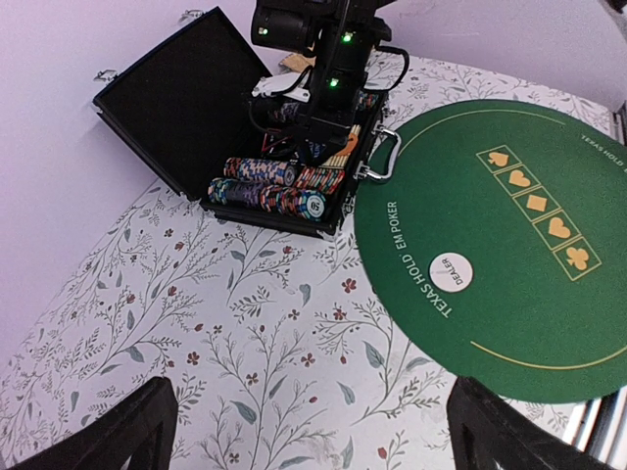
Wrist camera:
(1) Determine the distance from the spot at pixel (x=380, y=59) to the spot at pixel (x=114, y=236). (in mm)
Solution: 650 mm
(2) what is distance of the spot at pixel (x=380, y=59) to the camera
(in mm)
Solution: 664 mm
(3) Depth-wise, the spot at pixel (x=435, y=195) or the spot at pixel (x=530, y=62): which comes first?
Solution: the spot at pixel (x=435, y=195)
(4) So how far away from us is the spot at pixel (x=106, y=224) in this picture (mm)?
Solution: 523 mm
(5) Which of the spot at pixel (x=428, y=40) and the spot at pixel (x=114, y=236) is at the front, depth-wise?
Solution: the spot at pixel (x=114, y=236)
